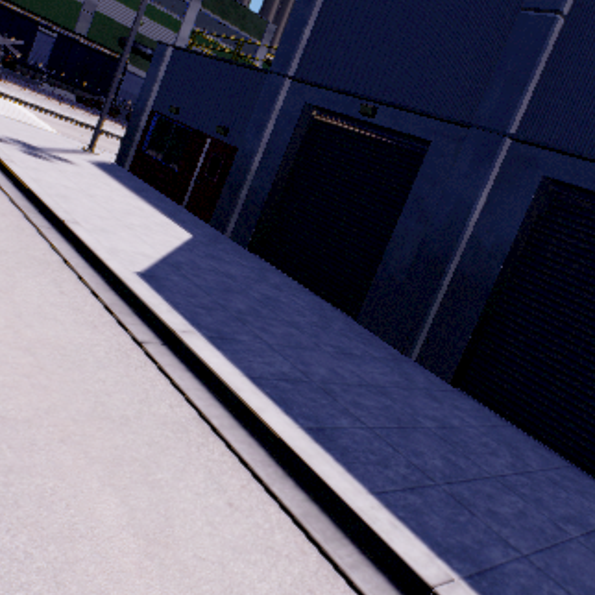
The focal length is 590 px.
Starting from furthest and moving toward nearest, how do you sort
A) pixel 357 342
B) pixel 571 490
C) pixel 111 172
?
pixel 111 172 → pixel 357 342 → pixel 571 490

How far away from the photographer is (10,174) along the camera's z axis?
1522 cm

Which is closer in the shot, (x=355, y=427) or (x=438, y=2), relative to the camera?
(x=355, y=427)

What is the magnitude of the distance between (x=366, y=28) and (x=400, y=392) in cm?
1010

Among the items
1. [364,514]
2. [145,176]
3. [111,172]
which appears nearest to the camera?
[364,514]

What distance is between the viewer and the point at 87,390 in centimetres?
673

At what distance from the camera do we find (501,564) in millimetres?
5514

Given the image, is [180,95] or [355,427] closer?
[355,427]

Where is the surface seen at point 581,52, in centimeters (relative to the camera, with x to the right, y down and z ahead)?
(536, -464, 1022)

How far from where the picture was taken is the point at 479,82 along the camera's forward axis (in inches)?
470

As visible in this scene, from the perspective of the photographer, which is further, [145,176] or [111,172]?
[145,176]

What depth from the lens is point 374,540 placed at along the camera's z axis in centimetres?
535

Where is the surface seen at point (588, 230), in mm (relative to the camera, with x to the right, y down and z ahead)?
(5317, -1233, 9954)

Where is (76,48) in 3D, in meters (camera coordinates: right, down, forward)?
(-16.48, -19.39, 49.28)

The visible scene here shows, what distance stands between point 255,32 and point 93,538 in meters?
63.7

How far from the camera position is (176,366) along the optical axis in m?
7.94

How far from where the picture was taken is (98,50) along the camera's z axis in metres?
49.9

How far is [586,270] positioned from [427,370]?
3645 millimetres

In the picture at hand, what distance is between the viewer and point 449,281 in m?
11.8

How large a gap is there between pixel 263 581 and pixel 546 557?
3137mm

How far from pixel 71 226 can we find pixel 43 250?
3.90 feet

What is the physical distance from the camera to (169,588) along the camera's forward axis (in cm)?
439

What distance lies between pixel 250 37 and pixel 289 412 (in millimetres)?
60968
